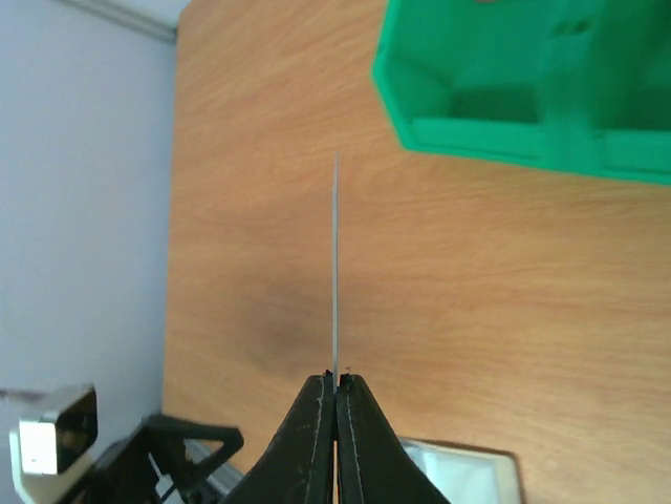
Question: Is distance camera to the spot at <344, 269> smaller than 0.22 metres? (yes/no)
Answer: No.

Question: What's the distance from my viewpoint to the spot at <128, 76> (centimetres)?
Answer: Roughly 73.8 centimetres.

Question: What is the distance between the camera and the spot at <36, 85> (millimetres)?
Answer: Roughly 643 millimetres.

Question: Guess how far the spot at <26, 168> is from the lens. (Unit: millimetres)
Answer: Roughly 633 millimetres.

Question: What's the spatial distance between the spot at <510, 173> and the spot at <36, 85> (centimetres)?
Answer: Roughly 72.2 centimetres.

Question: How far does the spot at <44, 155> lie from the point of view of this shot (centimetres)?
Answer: Roughly 65.0 centimetres.

